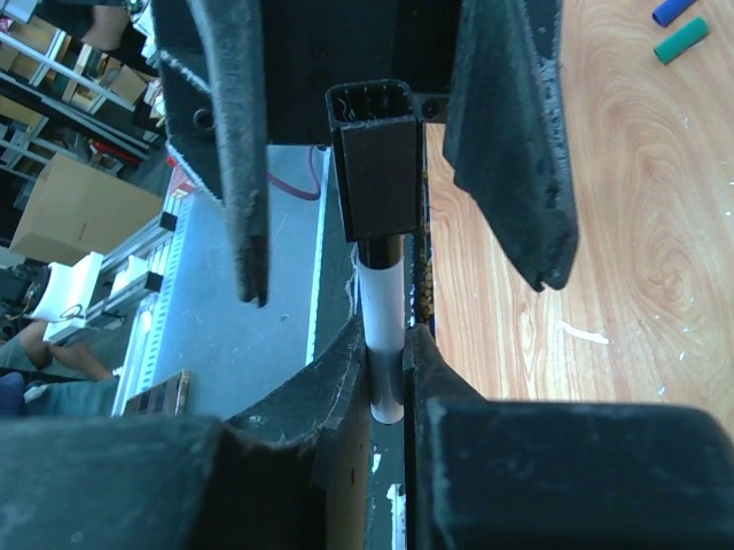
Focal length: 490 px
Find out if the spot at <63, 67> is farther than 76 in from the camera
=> yes
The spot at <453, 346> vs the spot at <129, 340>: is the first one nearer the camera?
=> yes
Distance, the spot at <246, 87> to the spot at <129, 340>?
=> My estimate is 32.4 in.
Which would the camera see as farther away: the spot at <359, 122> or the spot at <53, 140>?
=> The spot at <53, 140>, by depth.
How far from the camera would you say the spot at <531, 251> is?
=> Around 3.7 in.
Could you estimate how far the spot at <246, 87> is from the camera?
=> 3.3 in or so.
